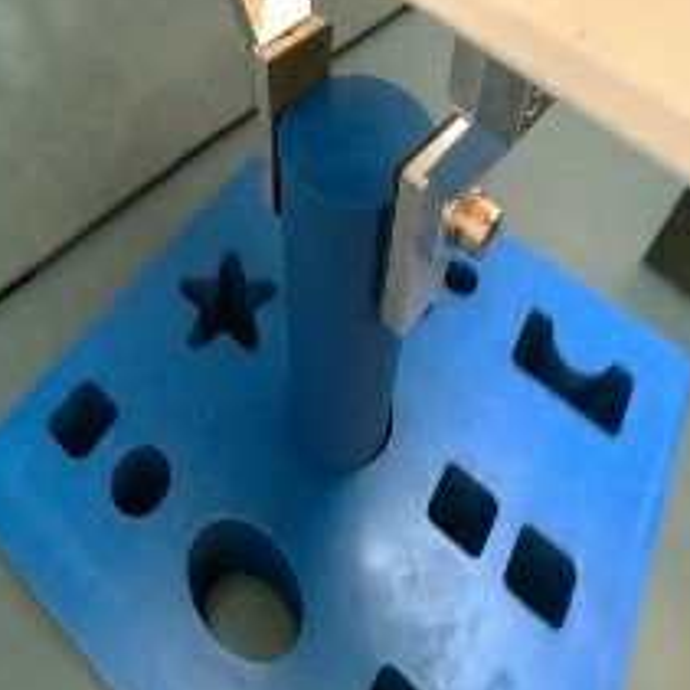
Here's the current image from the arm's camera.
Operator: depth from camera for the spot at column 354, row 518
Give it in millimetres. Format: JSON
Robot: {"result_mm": 194}
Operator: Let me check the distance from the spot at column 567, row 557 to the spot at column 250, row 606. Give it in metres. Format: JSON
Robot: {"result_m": 0.131}
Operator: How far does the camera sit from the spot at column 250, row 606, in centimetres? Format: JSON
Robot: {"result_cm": 22.2}
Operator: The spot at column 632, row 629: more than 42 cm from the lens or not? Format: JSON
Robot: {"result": false}
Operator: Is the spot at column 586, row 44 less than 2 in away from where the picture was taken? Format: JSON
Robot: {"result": false}
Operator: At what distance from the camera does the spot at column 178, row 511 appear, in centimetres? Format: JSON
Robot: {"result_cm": 18.8}
